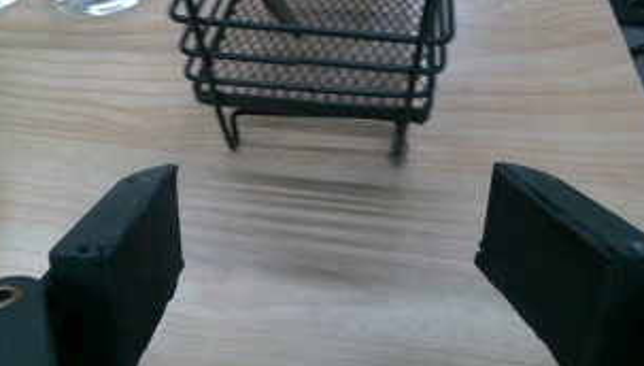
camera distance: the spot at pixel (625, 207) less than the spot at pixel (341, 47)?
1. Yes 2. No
1
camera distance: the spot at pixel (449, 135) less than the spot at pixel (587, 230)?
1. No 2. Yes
1
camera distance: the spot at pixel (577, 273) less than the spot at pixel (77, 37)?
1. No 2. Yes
2
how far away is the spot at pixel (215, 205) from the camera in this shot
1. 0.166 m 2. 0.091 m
1
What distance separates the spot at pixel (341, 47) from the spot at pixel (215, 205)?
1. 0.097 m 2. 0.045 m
1
